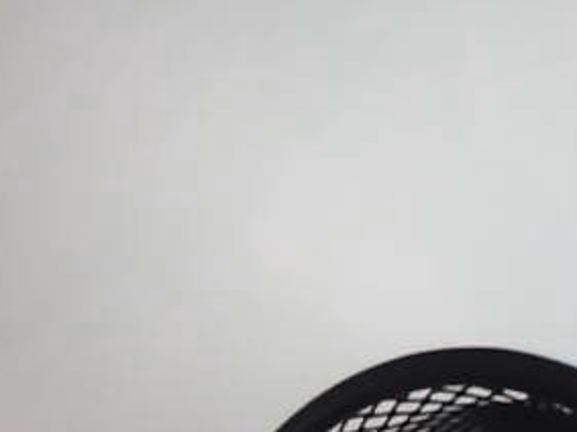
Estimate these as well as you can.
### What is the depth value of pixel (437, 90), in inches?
11.2 inches

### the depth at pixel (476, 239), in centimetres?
25.3 centimetres

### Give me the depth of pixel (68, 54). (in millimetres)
431 millimetres

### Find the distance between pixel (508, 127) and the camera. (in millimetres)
262 millimetres

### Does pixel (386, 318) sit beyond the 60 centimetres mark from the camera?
no

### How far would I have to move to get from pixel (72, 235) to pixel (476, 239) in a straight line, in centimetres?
18.1 centimetres

